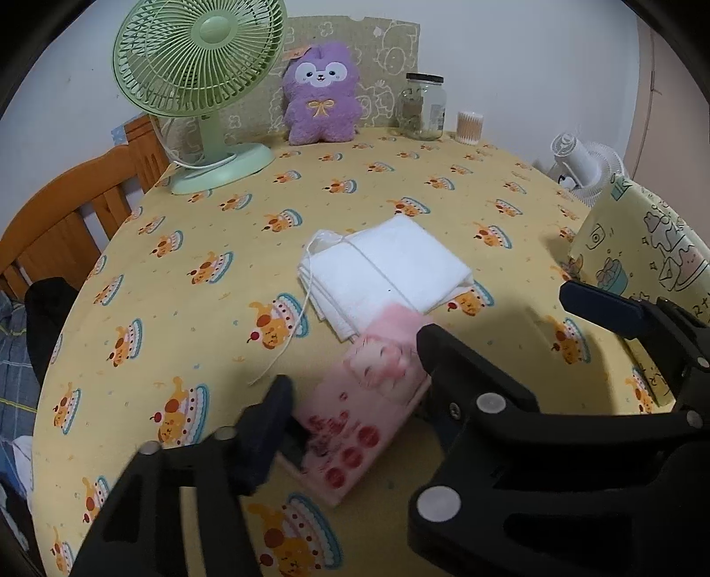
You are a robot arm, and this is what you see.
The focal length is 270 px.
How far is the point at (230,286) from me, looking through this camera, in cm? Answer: 17.3
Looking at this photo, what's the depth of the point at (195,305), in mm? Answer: 161
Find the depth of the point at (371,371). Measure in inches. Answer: 4.1
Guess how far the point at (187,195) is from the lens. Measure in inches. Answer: 11.5
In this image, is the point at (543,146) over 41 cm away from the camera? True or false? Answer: true
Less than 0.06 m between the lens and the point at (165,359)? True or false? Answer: false
